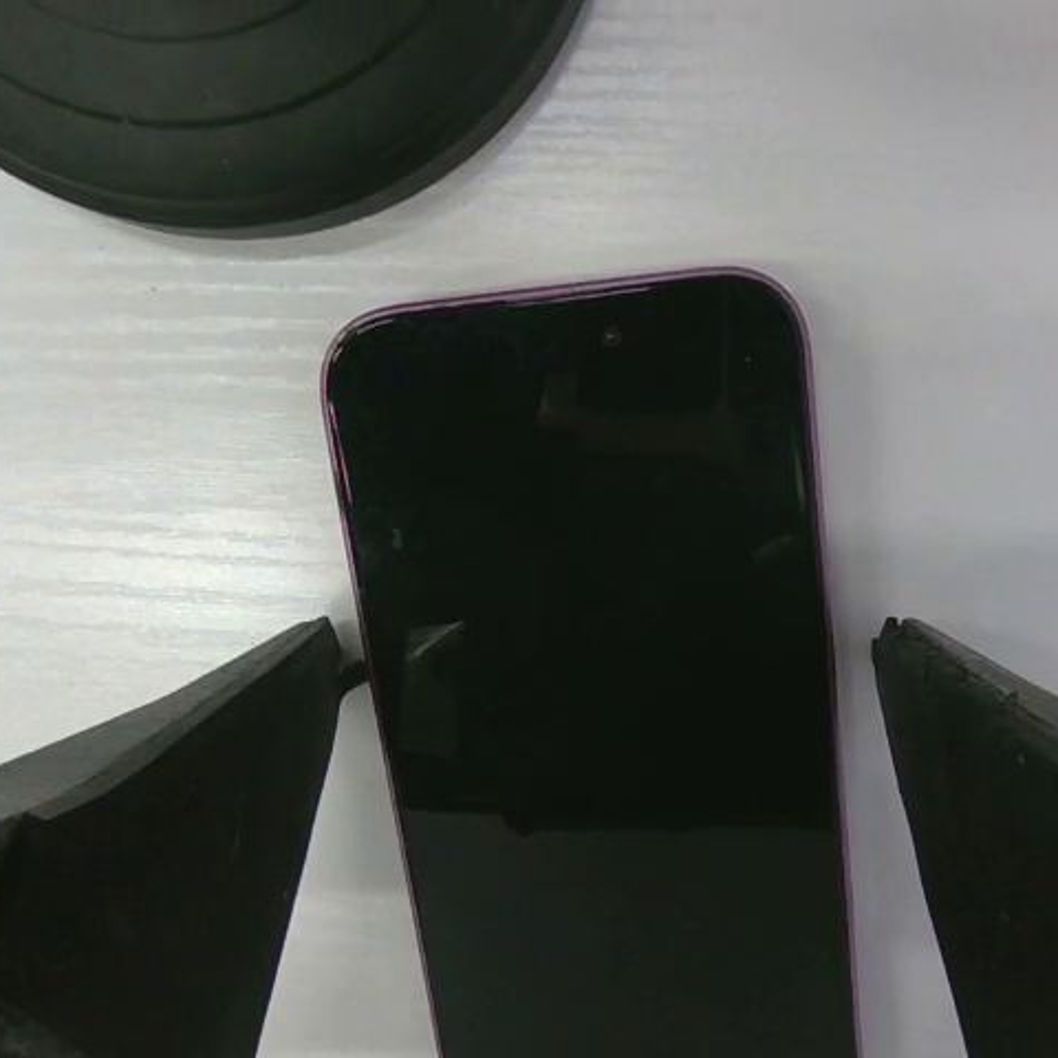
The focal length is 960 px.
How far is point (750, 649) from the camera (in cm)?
14.7
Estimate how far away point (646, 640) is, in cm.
14.7
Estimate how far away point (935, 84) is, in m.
0.14
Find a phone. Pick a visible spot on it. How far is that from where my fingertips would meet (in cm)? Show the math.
Where the fingertips would meet: at (606, 639), depth ≈ 15.0 cm
Phone: at (571, 419), depth ≈ 14.0 cm
Forward = object depth - fingertip depth = 14.0 - 15.0 = -1.0 cm
Right of the fingertips ≈ -0.5 cm
Down from the fingertips ≈ -3.3 cm
Total distance = sqrt(forward^2 + right^2 + down^2) = sqrt((-1.0)^2 + (-0.5)^2 + (-3.3)^2) = 3.5 cm
